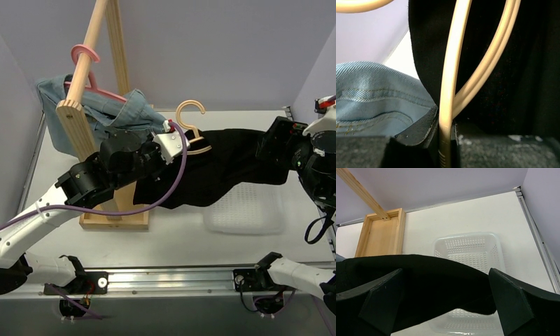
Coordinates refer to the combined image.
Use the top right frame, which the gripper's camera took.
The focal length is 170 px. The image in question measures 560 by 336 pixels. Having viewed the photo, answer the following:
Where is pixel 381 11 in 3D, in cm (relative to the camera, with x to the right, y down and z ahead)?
(-24.8, -27.0, 65.0)

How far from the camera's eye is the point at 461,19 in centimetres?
8.9

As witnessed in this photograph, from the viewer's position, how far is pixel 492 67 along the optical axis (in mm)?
107

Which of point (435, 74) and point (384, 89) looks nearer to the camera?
point (435, 74)

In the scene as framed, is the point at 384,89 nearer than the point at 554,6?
No

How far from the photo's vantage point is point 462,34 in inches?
3.56

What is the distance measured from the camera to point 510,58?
12.6cm

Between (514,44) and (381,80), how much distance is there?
11.1 cm

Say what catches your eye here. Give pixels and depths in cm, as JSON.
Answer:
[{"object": "skirt", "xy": [543, 63], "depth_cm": 13.1}]

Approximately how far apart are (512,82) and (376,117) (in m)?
0.122

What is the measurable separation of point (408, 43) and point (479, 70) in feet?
2.154

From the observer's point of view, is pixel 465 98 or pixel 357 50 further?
pixel 357 50

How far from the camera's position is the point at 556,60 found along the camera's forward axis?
127 millimetres

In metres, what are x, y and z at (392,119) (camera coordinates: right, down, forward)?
(-0.053, 0.034, 0.169)

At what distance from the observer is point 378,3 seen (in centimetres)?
7.6

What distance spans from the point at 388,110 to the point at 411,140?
10.6cm

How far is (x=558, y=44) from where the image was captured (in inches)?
4.99

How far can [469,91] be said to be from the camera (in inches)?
4.16
